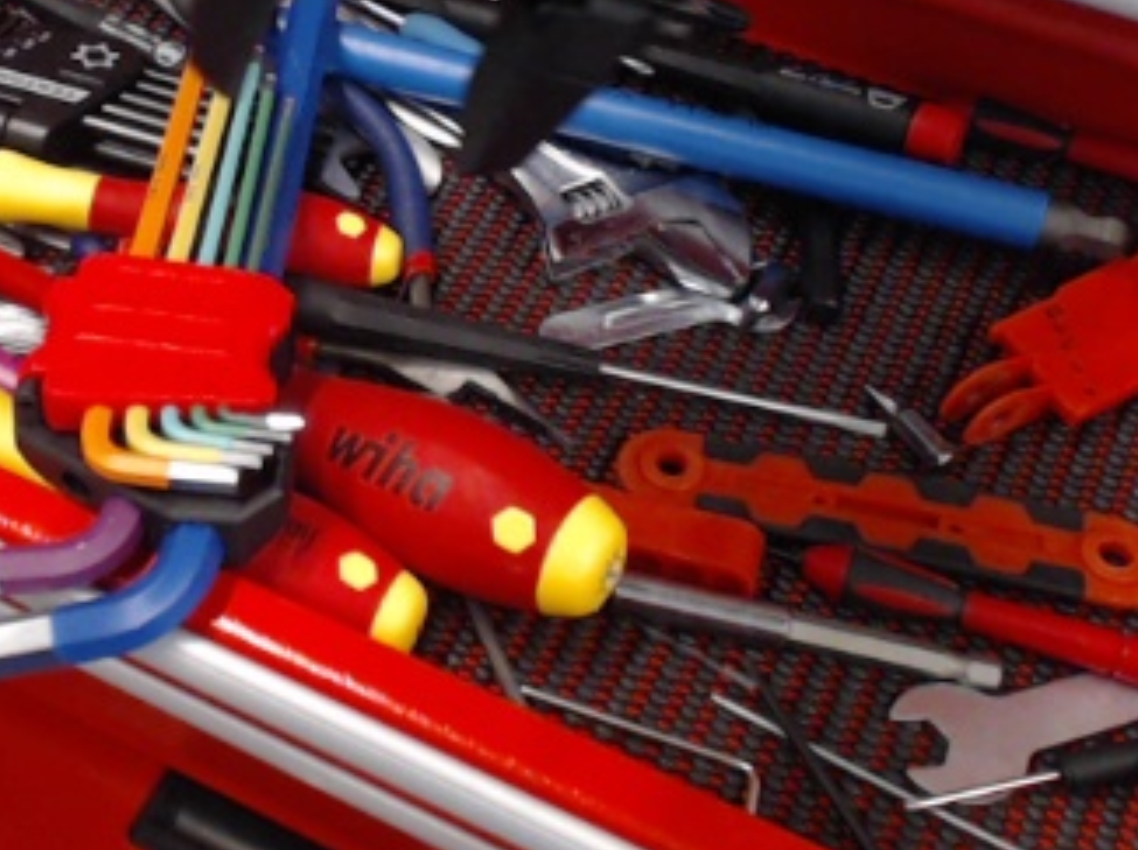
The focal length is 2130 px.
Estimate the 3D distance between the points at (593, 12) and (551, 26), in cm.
0.8
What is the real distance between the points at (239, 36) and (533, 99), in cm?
5.4
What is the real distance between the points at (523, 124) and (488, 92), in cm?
2.1
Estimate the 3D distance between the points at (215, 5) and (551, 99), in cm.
6.2
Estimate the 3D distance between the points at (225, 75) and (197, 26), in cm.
1.3
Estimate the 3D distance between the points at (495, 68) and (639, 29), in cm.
3.7
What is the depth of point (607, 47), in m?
0.369
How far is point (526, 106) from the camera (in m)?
0.383
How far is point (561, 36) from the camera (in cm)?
36.9
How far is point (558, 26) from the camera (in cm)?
36.7
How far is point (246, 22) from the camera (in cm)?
37.8
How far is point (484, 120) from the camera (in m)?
0.401
